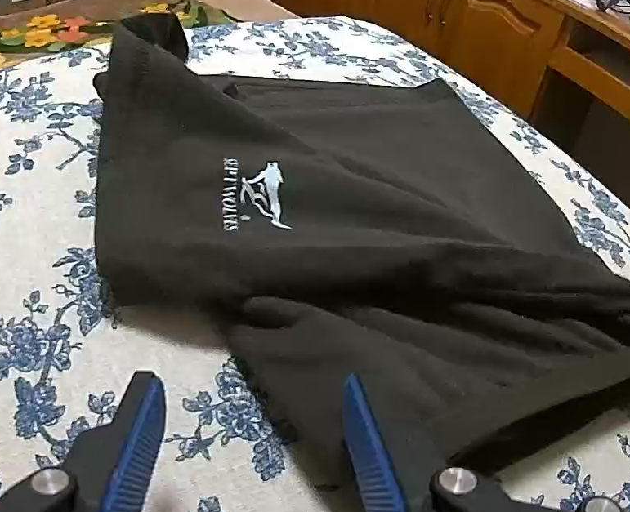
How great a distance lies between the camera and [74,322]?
17.3 centimetres

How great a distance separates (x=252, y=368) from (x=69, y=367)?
0.066 m

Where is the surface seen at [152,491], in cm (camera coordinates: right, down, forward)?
(-4.8, 7.3, 13.6)

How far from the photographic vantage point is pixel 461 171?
271 mm

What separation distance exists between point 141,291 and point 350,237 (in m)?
0.081

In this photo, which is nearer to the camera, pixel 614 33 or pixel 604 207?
pixel 604 207

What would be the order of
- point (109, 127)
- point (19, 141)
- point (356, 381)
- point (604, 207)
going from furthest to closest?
point (604, 207) → point (19, 141) → point (109, 127) → point (356, 381)

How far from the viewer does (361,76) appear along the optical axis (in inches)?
14.04

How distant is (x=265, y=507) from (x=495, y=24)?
1379 millimetres

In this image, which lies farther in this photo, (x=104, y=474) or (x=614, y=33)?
(x=614, y=33)

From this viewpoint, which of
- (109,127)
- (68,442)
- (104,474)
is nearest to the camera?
(104,474)

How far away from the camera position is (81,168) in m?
0.235

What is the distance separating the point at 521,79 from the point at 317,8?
3.035 ft

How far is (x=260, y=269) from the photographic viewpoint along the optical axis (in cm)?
17.6

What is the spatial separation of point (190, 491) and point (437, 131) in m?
0.249

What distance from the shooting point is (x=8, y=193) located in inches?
8.46

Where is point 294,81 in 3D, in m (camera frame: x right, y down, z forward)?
(-0.012, -0.119, 0.328)

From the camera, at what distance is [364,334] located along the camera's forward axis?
6.82 inches

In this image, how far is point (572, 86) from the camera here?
3.977ft

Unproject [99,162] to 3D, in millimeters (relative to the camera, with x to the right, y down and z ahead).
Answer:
(-91, -40, 196)

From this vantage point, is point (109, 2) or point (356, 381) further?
point (109, 2)

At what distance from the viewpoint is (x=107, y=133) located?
0.658ft

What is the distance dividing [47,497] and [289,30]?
412 millimetres
